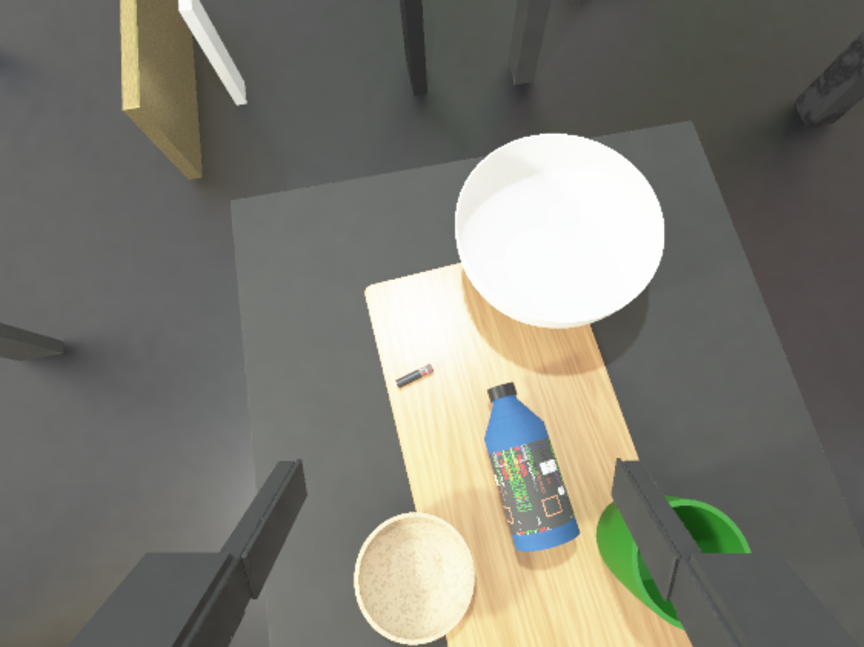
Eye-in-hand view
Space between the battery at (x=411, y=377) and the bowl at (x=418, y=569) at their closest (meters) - 0.132 m
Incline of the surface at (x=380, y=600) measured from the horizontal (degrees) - 47°
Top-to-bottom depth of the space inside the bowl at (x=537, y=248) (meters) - 0.092 m
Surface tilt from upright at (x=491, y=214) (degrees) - 45°
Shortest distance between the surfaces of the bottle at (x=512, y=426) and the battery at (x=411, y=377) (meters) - 0.066 m
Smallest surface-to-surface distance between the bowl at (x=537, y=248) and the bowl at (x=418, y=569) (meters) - 0.211 m
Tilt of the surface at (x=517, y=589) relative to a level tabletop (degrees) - 0°
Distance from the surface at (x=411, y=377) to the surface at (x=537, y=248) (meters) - 0.221 m
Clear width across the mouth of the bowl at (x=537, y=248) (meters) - 0.207 m
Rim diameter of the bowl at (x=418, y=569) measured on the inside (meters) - 0.106 m
